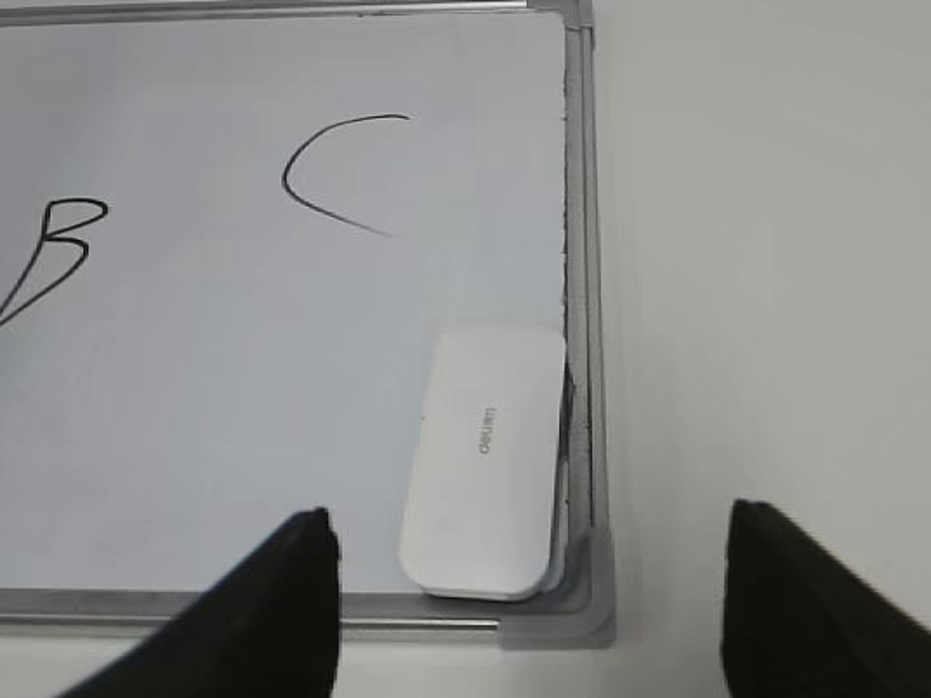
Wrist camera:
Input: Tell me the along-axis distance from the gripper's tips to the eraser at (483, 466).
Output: 8.0 inches.
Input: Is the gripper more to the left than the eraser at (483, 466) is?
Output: No.
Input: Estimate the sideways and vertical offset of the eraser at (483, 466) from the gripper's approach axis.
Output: Left by 0.6 inches, then down by 3.9 inches.
